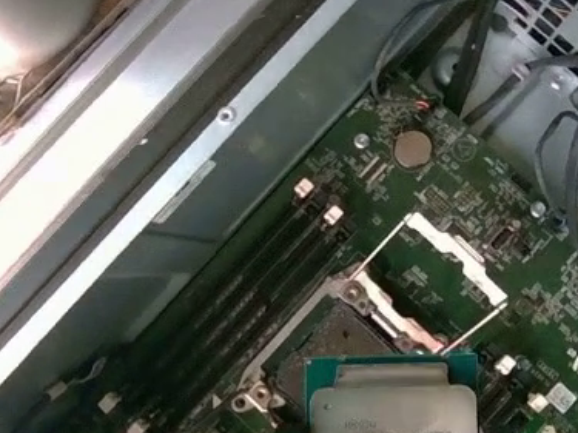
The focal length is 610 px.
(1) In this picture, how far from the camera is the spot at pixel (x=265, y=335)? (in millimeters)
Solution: 326 mm
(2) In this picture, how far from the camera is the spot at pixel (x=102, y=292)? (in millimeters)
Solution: 248 mm
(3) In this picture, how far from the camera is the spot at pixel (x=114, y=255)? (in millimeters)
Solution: 186 mm
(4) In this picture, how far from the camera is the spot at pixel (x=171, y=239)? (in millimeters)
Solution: 260 mm
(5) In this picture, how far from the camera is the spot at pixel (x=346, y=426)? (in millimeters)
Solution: 154 mm
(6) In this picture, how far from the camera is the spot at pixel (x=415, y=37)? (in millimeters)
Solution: 326 mm
